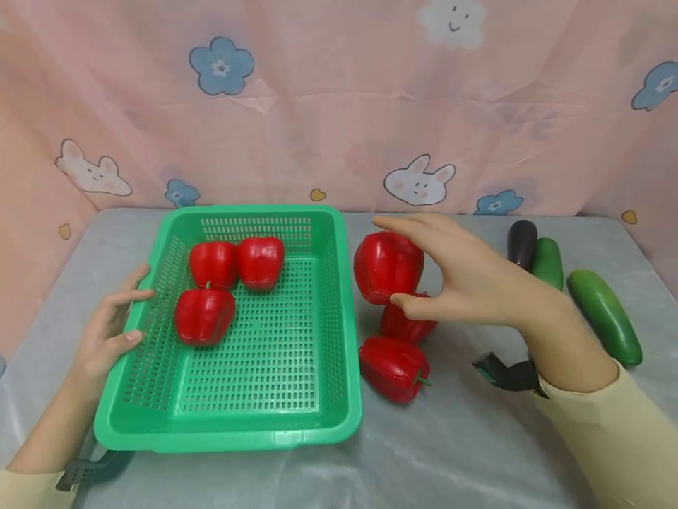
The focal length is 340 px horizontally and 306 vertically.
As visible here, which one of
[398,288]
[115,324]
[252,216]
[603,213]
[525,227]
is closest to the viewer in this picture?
[398,288]

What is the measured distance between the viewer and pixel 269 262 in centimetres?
50.0

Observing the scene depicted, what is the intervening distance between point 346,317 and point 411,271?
0.336 feet

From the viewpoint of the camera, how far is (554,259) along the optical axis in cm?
57.0

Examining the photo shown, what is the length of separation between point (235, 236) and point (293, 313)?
164 millimetres

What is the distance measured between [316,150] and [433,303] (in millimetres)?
369

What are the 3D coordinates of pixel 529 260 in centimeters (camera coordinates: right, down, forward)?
(30.9, 1.1, 57.0)

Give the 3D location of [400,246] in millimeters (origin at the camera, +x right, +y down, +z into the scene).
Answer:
(65, -9, 365)

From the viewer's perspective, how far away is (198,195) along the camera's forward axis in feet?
2.074

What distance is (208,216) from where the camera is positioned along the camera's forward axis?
521 millimetres

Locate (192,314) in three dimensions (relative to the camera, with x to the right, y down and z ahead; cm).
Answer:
(-19.2, 8.7, 43.9)

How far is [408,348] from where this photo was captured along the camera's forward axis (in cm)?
44.4

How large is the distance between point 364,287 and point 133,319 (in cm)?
28.0

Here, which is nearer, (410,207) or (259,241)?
(259,241)

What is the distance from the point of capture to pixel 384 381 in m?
0.417

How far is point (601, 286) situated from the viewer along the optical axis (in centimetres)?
53.8

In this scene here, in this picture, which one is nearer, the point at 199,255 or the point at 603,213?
the point at 199,255

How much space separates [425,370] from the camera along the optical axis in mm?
442

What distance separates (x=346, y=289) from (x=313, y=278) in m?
0.136

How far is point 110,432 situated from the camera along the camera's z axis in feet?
1.050

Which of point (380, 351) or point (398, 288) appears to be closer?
point (398, 288)

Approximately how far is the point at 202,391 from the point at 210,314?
4.50 inches

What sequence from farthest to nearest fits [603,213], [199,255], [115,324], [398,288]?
[603,213], [199,255], [115,324], [398,288]
